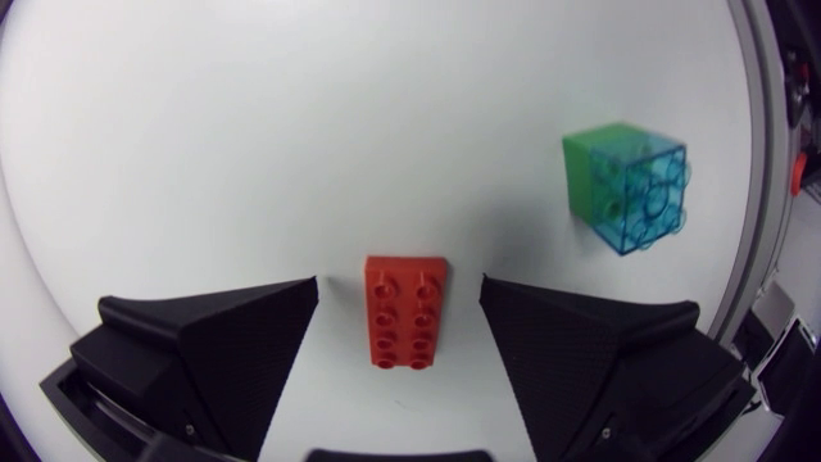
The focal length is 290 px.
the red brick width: 3.1 centimeters
